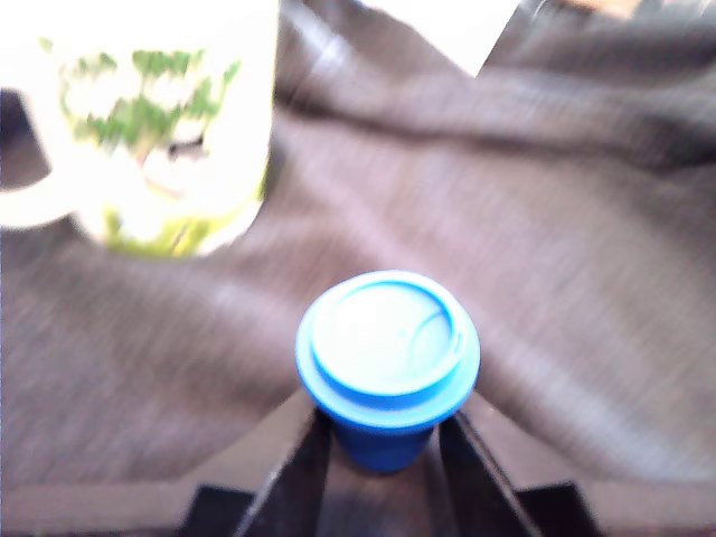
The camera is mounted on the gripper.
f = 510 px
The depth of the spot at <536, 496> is 6.7 centimeters.
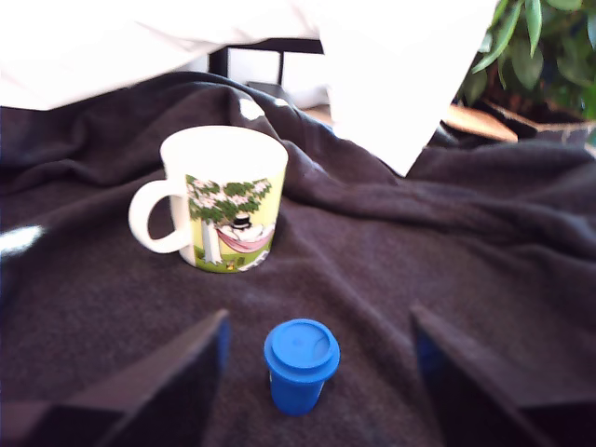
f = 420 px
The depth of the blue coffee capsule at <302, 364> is 18.9 centimeters.
